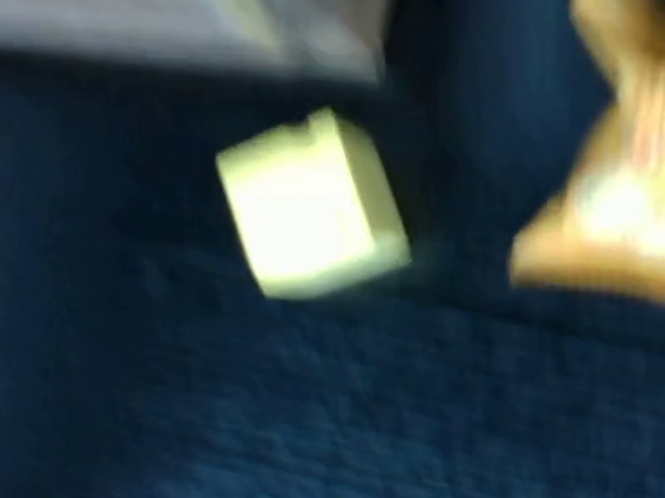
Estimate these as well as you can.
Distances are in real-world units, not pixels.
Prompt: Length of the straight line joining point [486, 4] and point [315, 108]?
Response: 6.0 cm

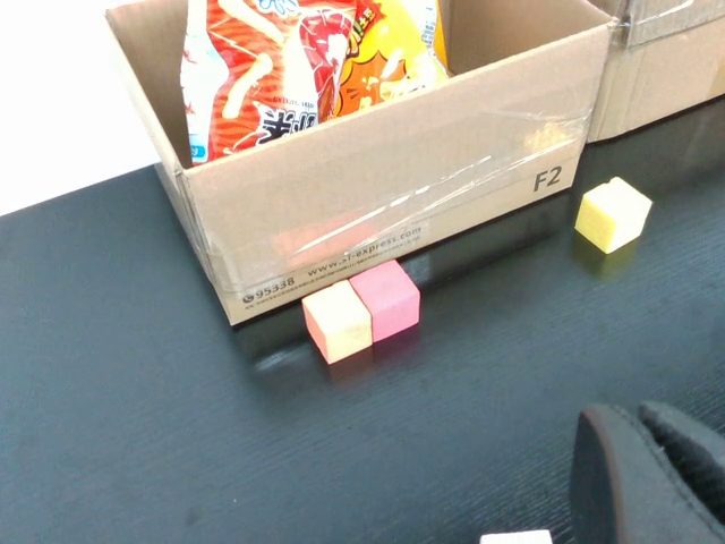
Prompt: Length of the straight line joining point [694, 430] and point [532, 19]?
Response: 51.7 cm

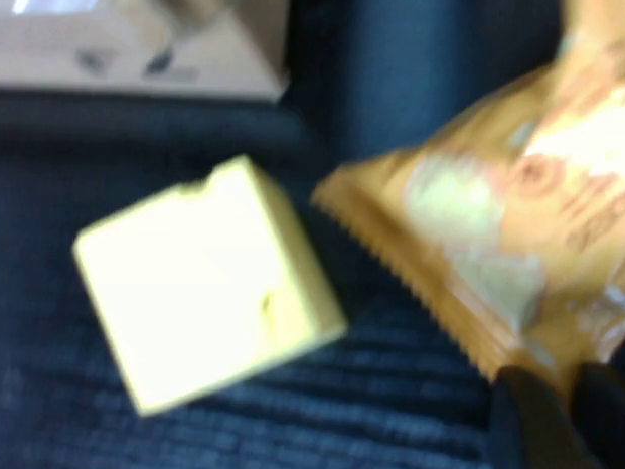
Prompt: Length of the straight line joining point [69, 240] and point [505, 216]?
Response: 10.9 cm

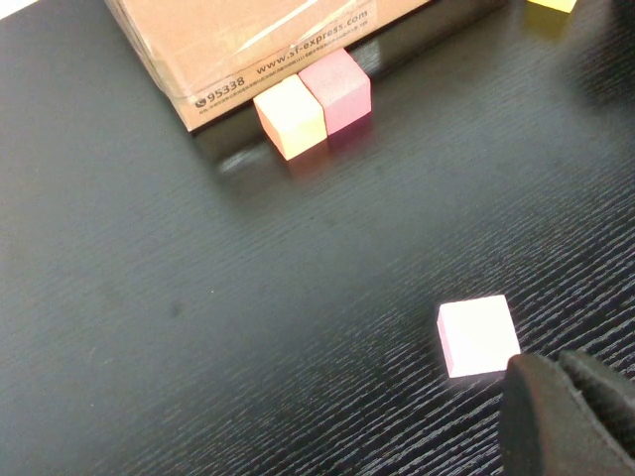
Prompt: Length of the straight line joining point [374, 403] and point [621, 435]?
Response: 27.4 cm

